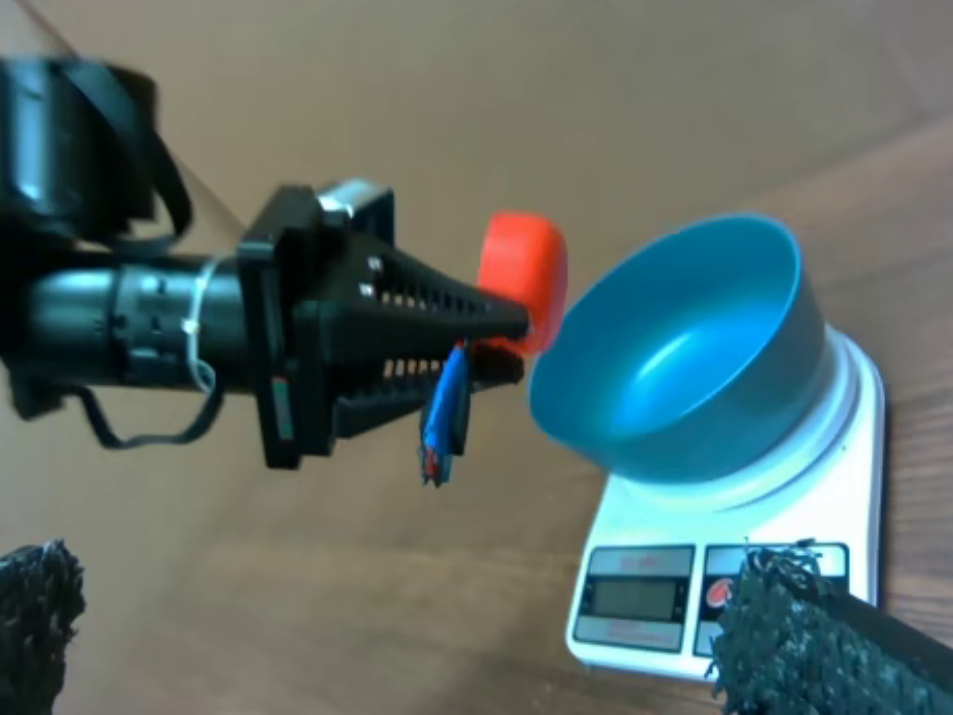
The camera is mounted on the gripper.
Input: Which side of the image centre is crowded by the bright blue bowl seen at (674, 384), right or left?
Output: right
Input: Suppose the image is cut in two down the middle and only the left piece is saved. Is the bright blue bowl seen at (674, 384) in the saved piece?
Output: no
